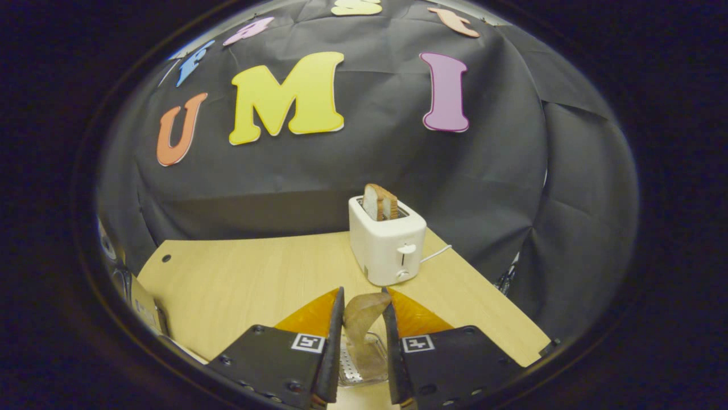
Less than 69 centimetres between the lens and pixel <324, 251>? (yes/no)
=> yes
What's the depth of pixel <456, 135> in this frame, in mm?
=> 439
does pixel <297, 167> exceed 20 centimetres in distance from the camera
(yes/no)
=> yes
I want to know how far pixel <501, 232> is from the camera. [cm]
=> 55.3
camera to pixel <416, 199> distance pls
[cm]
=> 56.4
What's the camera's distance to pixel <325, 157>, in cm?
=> 45.3
